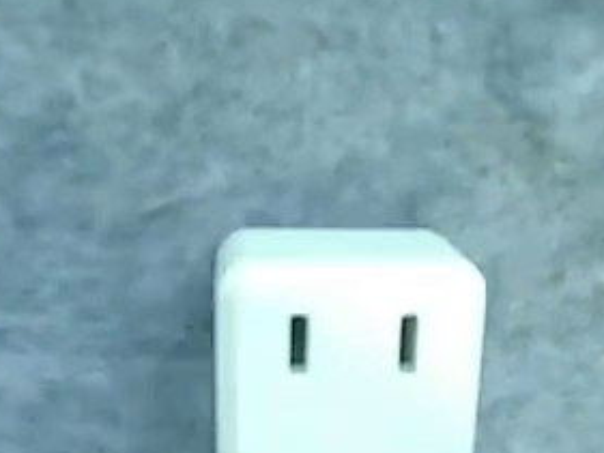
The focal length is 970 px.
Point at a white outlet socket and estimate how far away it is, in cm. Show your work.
Position in the image: (349, 436)
Opposite edges: (216, 448), (473, 448)
Apparent span = 473 - 216 = 257 px
Physical span ≈ 2.9 cm
Distance from the camera = focal length × physical span / apparent span = 970 × 2.9 / 257 = 10.9 cm
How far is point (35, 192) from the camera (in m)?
0.116
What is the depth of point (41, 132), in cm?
11.5
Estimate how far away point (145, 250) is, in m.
0.120
